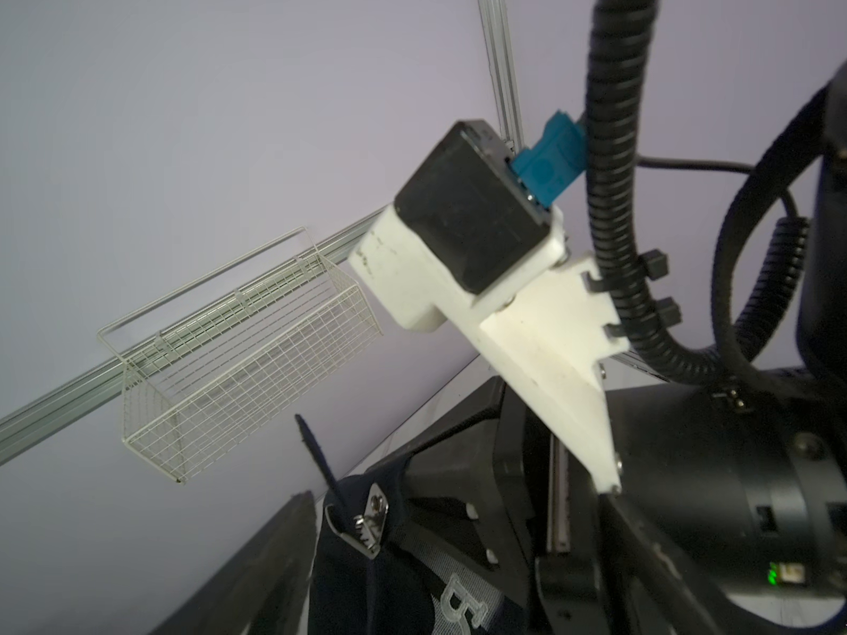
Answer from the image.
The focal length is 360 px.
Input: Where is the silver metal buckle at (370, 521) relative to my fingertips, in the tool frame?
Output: Left by 3.5 centimeters; down by 3.9 centimeters; forward by 2.5 centimeters
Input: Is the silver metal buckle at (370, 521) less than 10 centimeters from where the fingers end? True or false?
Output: True
